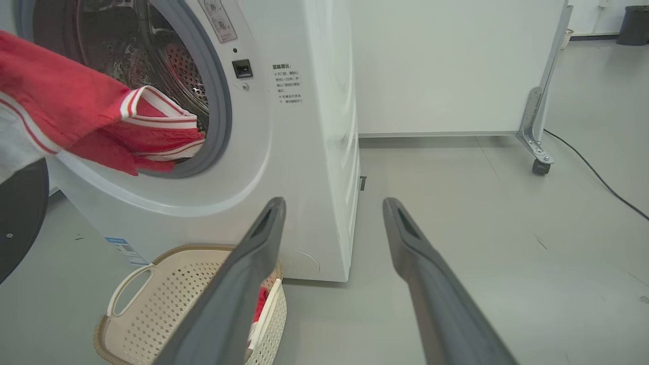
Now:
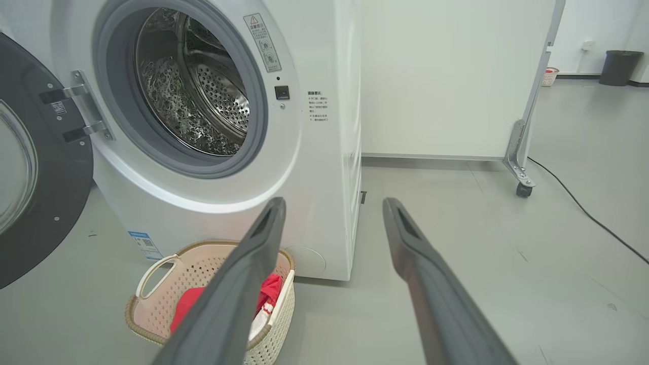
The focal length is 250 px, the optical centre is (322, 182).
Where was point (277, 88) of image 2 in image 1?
[235, 63]
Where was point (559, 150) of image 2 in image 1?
[577, 120]
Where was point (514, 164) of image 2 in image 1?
[529, 138]
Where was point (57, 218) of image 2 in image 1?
[9, 235]
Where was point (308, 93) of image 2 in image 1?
[273, 67]
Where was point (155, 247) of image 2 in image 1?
[136, 252]
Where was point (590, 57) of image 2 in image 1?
[607, 15]
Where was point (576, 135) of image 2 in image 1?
[594, 102]
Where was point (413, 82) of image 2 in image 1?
[414, 51]
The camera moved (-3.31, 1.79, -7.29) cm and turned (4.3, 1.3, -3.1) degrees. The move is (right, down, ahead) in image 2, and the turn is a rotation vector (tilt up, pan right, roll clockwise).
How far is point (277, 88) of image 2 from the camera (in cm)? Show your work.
In image 1: (235, 63)
Lens distortion: small
With the camera's turn undone = (235, 63) rotated by (-4.3, -1.3, 3.1) degrees = (237, 80)
Disparity in x = 237 - 277 = -40 px
Pixels from centre = 237 - 322 = -85 px
Depth = (focal length · move right - pixels from centre · move ahead) / disparity = (250 · (-3.31) - (-85) · (-7.29)) / (-40) = (-827.5 - 619.65) / (-40) = -1447.15 / (-40) = 36.2 cm
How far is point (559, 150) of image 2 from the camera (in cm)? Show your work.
In image 1: (577, 120)
Lens distortion: too large to triangulate
Depth by eye ≈ 107.4 cm
